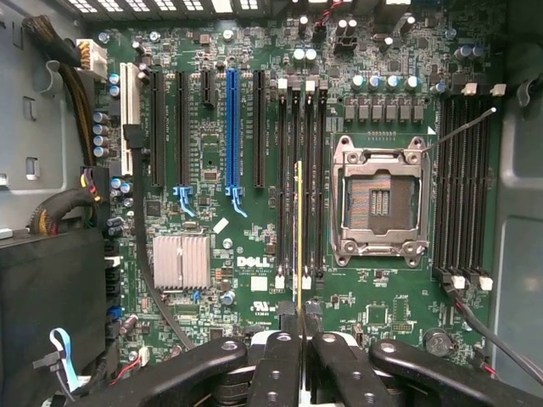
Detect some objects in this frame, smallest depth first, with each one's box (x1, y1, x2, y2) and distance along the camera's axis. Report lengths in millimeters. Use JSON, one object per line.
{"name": "black cable", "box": [453, 293, 543, 385], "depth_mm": 233}
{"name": "green computer motherboard", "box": [95, 2, 505, 364], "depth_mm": 254}
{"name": "black memory slot", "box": [473, 100, 491, 270], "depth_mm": 255}
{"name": "white expansion slot", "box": [120, 63, 140, 175], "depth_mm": 255}
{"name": "black cable", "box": [132, 147, 195, 349], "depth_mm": 257}
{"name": "blue expansion slot", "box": [225, 69, 248, 217], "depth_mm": 257}
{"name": "blue plastic clip", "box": [173, 187, 196, 217], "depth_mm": 259}
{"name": "black expansion slot", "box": [200, 69, 216, 109], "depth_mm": 259}
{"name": "black memory slot", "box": [253, 70, 266, 188], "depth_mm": 261}
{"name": "black memory slot", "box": [434, 99, 451, 268], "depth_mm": 261}
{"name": "black memory slot", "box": [302, 94, 315, 270], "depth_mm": 263}
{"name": "black memory slot", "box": [149, 70, 165, 187], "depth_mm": 263}
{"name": "black memory slot", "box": [176, 71, 190, 187], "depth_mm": 263}
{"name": "black expansion slot", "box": [314, 84, 327, 287], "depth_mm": 263}
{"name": "silver capacitor", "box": [92, 112, 109, 125], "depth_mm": 263}
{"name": "black memory slot", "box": [277, 95, 288, 272], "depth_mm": 267}
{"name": "silver heatsink", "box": [153, 236, 211, 290], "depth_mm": 269}

